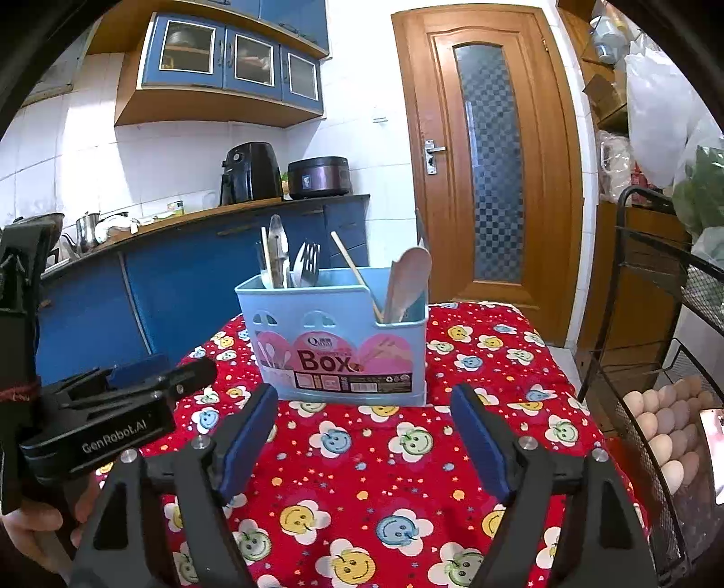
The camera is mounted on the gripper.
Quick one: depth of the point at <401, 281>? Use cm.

22.9 cm

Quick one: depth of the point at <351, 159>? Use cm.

137.8 cm

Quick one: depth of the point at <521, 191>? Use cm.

106.7 cm

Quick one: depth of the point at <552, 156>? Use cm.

91.6 cm

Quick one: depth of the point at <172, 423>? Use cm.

9.6 cm

